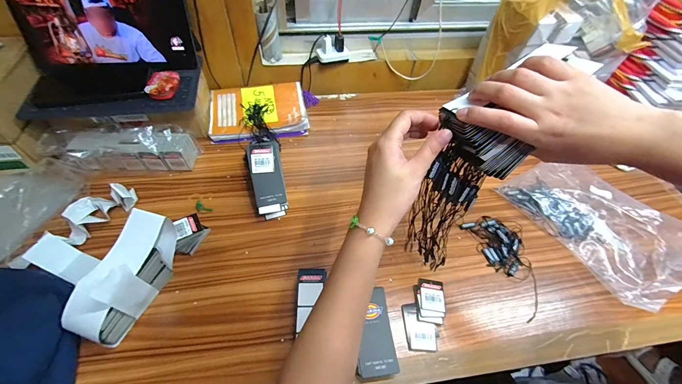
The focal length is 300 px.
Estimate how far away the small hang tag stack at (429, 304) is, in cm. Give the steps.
Edges: (427, 279), (432, 323)
Real size ≈ 6.7 cm
Size in pixels = sqrt((432 - 427)^2 + (323 - 279)^2) = 44 px
Depth = focal length * real size / size in pixels = 300 * 6.7 / 44 = 45.7 cm
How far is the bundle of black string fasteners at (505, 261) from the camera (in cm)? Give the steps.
Edges: (462, 222), (533, 320)
Real size ≈ 20.0 cm
Size in pixels = sqrt((533 - 462)^2 + (320 - 222)^2) = 121 px
Depth = focal length * real size / size in pixels = 300 * 20.0 / 121 = 49.6 cm
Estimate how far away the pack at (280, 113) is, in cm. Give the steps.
Edges: (209, 120), (307, 110)
Real size ≈ 21.7 cm
Size in pixels = sqrt((307 - 209)^2 + (120 - 110)^2) = 99 px
Depth = focal length * real size / size in pixels = 300 * 21.7 / 99 = 65.8 cm
